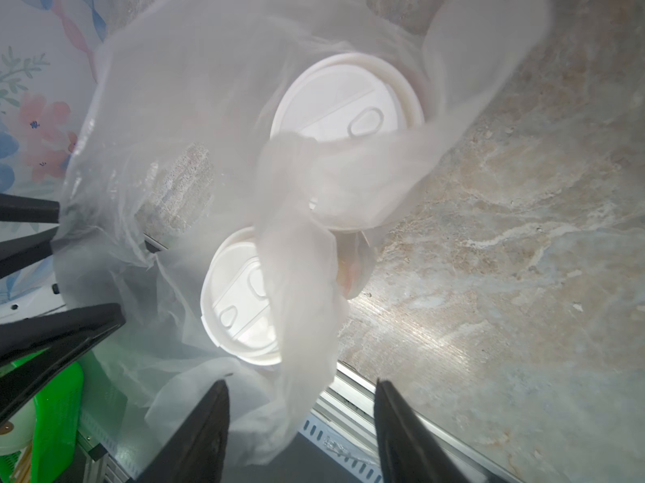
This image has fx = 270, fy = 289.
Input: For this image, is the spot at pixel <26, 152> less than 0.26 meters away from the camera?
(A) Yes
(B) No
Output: B
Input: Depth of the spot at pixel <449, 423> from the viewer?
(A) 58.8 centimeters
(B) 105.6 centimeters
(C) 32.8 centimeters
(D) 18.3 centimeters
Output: C
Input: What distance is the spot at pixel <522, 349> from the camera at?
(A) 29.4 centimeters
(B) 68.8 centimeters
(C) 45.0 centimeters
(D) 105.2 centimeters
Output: A
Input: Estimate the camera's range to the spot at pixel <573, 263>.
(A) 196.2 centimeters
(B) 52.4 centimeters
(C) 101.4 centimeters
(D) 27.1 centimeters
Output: D
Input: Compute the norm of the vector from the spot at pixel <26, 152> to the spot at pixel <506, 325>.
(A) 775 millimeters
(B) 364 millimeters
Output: A
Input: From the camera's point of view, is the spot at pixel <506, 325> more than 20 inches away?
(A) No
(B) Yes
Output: A
